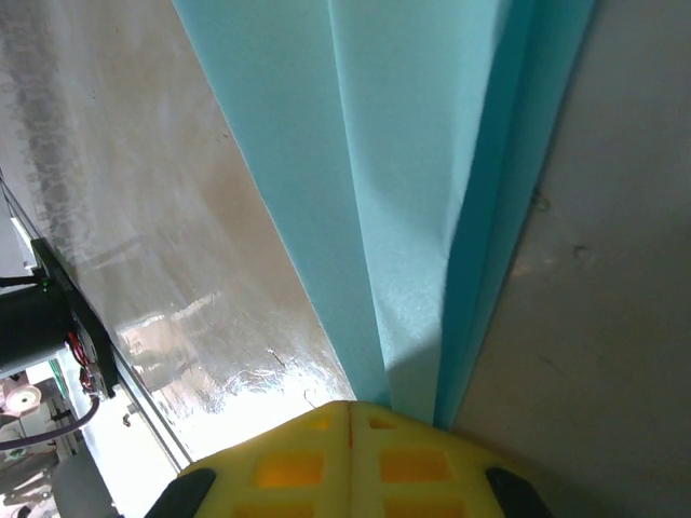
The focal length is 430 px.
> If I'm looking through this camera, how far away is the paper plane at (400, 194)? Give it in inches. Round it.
~3in
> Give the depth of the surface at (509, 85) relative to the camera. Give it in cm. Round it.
~5cm
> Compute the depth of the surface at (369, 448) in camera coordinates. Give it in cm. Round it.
~7cm
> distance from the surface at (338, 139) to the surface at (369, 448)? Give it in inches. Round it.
~2in
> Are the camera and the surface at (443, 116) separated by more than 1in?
yes
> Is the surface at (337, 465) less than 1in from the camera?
no
